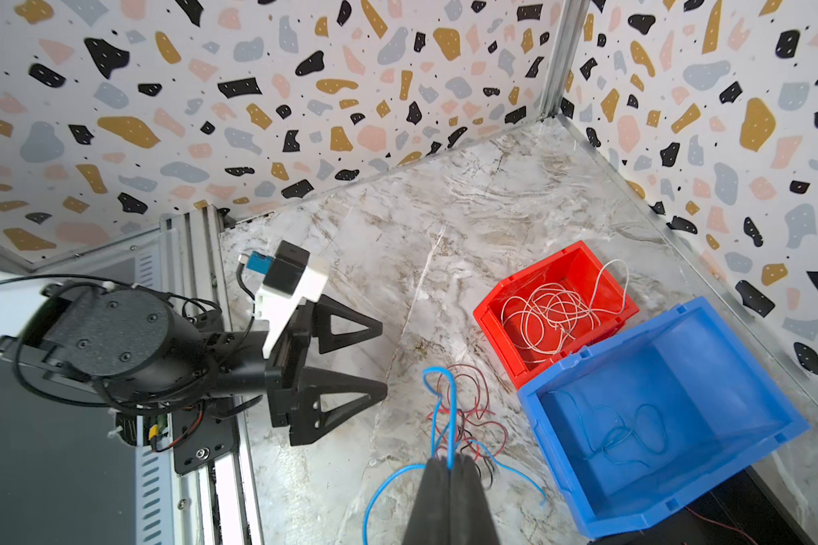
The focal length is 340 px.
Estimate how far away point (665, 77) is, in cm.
53.3
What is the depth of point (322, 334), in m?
0.359
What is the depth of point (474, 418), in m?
0.445
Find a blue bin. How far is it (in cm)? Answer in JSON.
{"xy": [673, 379], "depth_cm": 46.6}
